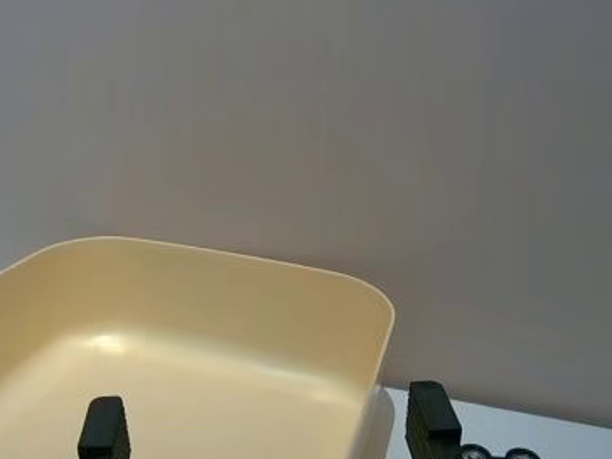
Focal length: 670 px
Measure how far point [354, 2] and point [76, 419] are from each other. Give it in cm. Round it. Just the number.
30
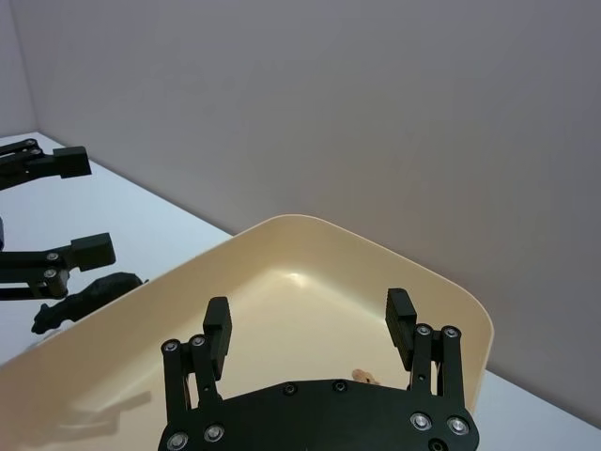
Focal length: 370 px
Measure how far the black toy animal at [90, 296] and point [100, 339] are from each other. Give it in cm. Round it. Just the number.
7
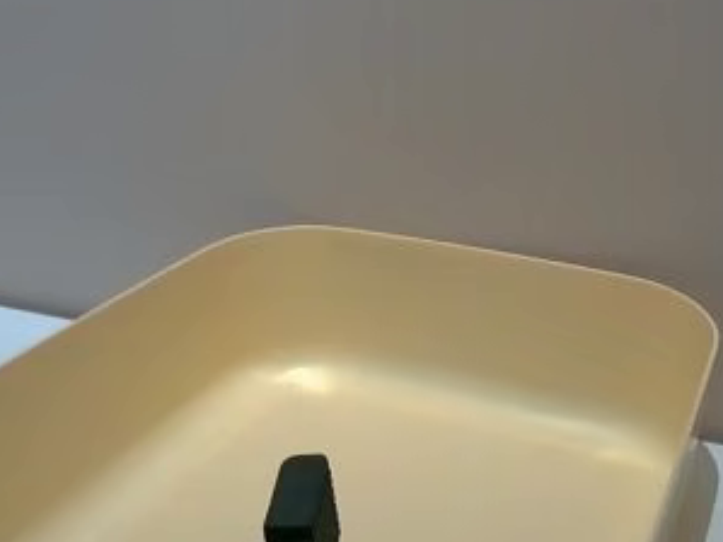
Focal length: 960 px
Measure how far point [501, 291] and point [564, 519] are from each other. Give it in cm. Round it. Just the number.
11
